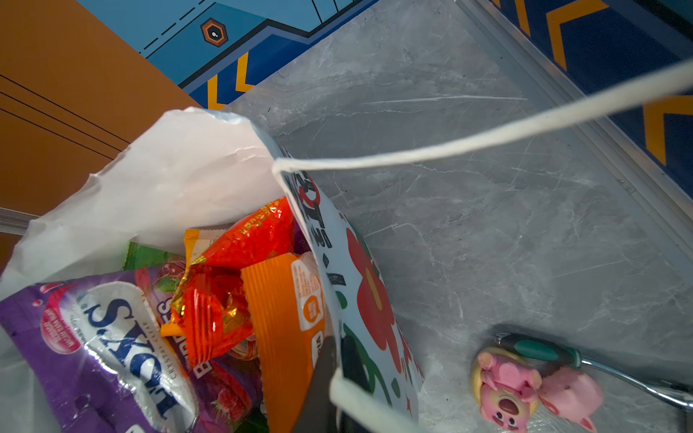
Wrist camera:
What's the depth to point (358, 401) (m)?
0.063 m

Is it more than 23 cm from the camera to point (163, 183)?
no

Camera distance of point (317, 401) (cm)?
6.4 cm

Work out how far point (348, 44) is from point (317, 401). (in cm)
53.9 cm

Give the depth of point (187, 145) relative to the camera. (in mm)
130 mm

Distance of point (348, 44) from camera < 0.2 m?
no

